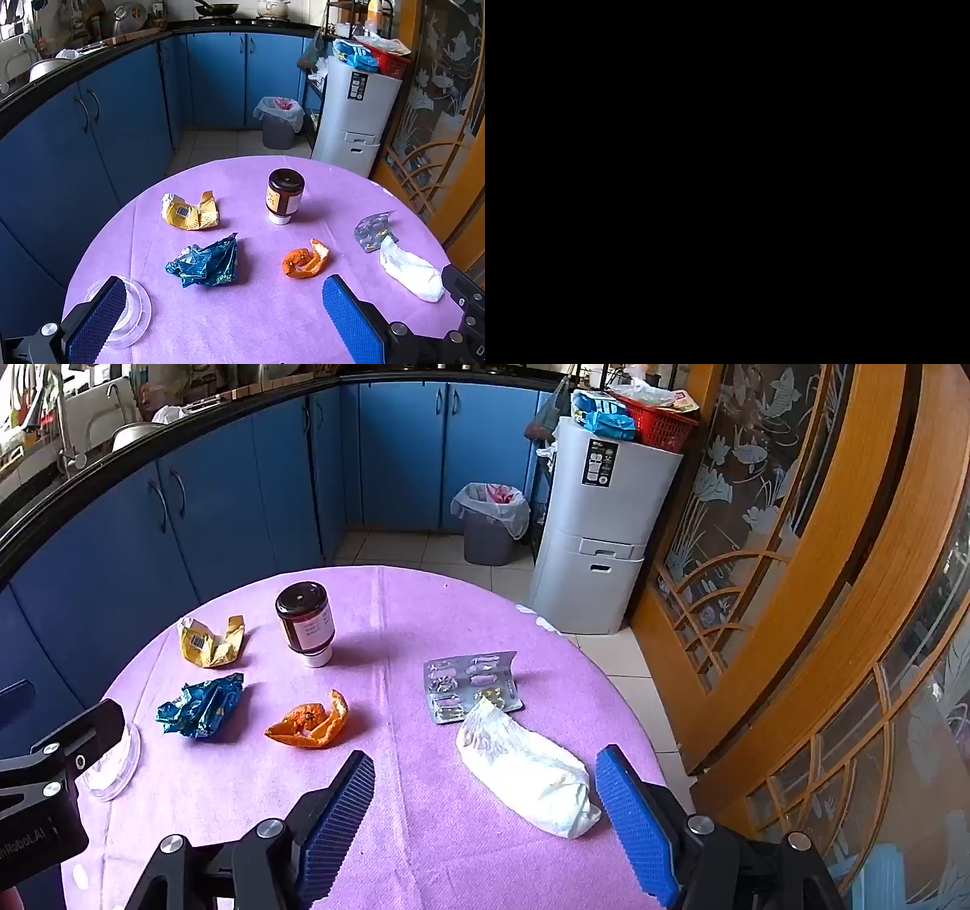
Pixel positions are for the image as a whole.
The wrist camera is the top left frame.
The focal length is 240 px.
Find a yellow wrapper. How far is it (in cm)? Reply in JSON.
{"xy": [189, 213], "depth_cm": 30.8}
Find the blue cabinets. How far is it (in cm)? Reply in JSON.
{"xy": [216, 77], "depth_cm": 138.9}
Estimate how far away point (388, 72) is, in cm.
71.4
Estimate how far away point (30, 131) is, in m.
0.330
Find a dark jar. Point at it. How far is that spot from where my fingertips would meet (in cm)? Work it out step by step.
Where the fingertips would meet: pixel (223, 276), depth ≈ 13.1 cm
Dark jar: pixel (284, 195), depth ≈ 26.5 cm
Ahead = object depth − fingertip depth = 26.5 − 13.1 = 13.4 cm
Right of the fingertips ≈ 6.9 cm
Down from the fingertips ≈ -5.6 cm
Total distance = √(ahead² + right² + down²) = √(13.4² + 6.9² + (-5.6)²) = 16.1 cm
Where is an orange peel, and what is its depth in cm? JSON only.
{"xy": [306, 261], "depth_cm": 26.5}
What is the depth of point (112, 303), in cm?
9.3
